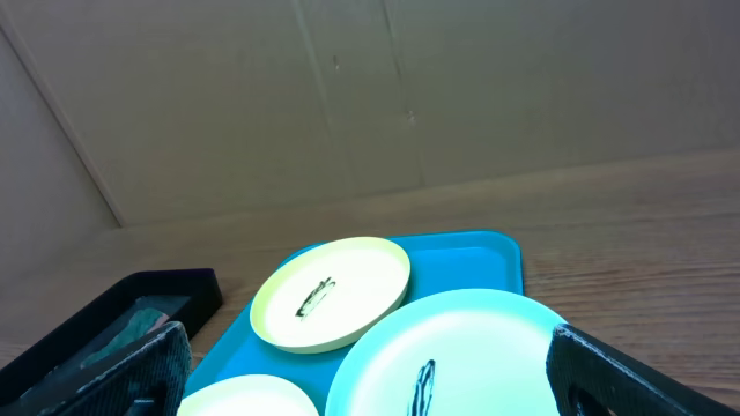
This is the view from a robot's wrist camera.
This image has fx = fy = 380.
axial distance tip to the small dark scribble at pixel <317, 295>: 28 centimeters.
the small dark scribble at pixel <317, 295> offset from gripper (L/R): Left 6 centimeters.
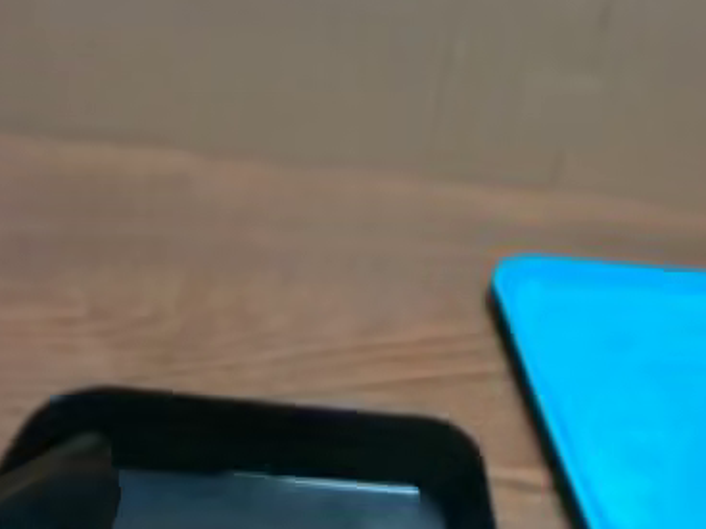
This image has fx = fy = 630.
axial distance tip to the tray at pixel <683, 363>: 28 centimeters.
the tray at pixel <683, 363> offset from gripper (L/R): Right 18 centimeters.
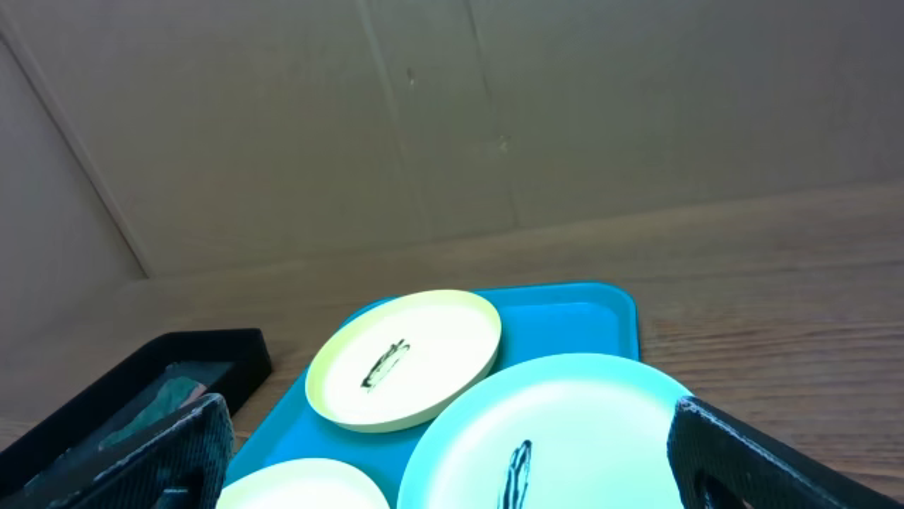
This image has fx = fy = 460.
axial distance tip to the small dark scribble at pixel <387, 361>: 28 centimeters.
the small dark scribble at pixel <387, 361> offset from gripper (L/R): Left 6 centimeters.
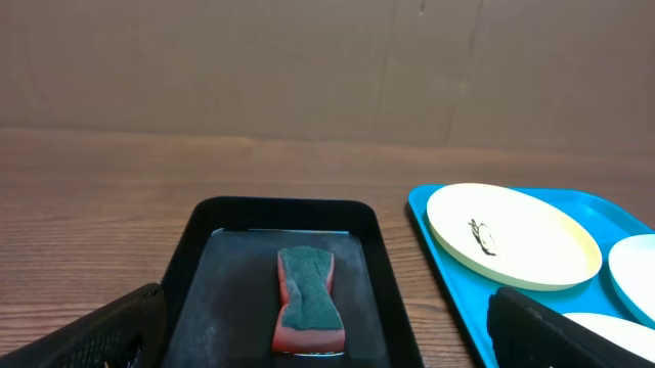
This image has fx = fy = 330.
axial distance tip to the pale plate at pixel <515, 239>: 25 centimeters.
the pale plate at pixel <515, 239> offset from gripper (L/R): Right 22 centimeters.
